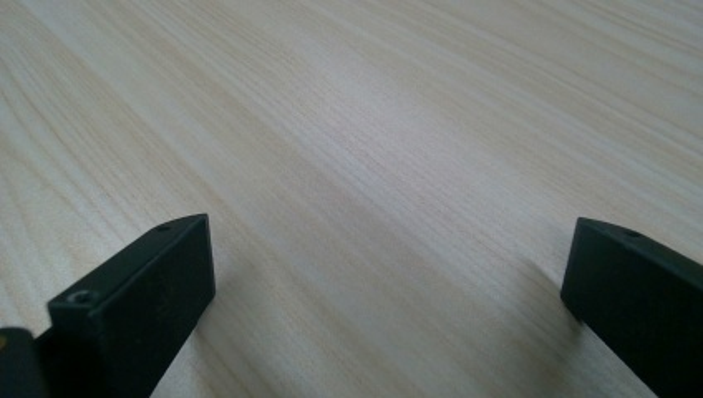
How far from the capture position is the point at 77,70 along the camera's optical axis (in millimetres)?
134

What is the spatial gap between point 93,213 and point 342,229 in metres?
0.074

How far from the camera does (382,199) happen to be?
0.108 m

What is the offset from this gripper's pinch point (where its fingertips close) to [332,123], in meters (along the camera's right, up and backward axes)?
(-0.015, 0.032, -0.009)

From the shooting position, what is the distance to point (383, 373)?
0.086 metres

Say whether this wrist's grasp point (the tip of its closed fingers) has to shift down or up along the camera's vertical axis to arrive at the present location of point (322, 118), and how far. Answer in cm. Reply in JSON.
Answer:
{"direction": "up", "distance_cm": 3.4}

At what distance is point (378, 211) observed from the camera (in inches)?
4.17

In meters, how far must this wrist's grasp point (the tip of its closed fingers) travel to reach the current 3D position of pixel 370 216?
0.008

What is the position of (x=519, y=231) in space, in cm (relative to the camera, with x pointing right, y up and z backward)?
(4.8, -0.9, -10.3)

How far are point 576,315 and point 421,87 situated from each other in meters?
0.085

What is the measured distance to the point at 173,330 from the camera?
0.068m

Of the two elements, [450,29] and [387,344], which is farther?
[450,29]

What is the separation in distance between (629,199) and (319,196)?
0.304 feet

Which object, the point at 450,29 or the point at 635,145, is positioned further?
the point at 450,29

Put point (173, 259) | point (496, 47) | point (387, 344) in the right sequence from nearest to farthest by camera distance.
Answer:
point (173, 259) < point (387, 344) < point (496, 47)

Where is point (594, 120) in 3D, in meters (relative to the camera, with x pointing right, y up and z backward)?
(0.082, 0.027, -0.121)

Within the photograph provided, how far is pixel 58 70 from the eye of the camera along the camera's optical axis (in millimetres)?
134

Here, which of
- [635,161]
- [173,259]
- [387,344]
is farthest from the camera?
[635,161]

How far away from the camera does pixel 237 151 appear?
11.6cm

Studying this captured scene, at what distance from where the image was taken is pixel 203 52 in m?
0.138

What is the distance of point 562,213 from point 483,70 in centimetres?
6.0

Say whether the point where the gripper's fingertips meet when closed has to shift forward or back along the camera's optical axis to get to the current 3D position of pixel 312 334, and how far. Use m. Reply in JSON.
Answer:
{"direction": "back", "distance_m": 0.022}

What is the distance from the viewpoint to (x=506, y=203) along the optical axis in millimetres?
107

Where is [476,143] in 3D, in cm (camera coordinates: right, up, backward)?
(4.1, 1.8, -11.7)

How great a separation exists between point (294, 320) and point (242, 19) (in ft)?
0.401

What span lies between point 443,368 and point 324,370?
0.029 metres

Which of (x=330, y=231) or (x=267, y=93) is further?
(x=267, y=93)
